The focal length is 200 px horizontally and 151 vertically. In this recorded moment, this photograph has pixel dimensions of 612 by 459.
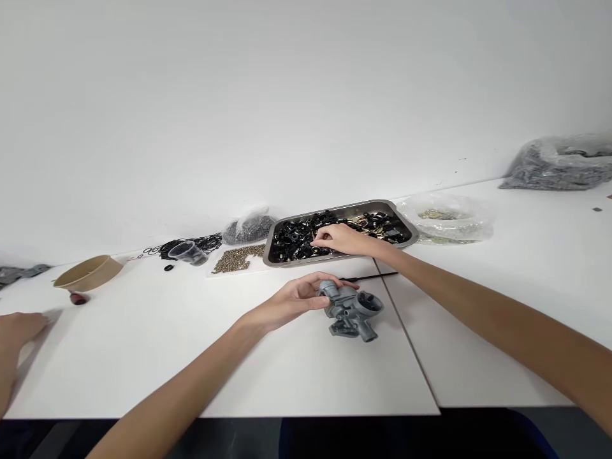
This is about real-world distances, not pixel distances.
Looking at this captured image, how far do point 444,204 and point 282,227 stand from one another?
37.6cm

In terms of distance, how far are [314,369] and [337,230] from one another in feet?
0.857

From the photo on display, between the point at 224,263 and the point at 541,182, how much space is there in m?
0.754

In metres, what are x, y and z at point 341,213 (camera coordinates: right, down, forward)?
(0.099, -0.060, 0.546)

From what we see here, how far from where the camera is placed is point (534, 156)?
0.417m

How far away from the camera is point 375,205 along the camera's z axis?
0.506 m

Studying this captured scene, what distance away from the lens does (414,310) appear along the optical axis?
0.284m

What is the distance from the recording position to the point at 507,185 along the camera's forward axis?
46.0 cm

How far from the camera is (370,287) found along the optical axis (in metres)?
0.337

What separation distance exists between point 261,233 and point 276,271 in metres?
0.148

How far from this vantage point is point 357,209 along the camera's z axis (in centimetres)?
54.0

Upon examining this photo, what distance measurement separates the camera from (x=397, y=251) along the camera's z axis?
0.306 metres

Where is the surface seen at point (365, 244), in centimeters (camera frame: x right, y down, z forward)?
(9.7, 3.3, 32.2)

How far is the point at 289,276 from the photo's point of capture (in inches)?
16.80

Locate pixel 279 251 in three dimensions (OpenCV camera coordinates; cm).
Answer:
(-6.0, 6.5, 44.9)

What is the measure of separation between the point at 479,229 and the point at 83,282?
1021 millimetres

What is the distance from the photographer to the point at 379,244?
31.9 cm
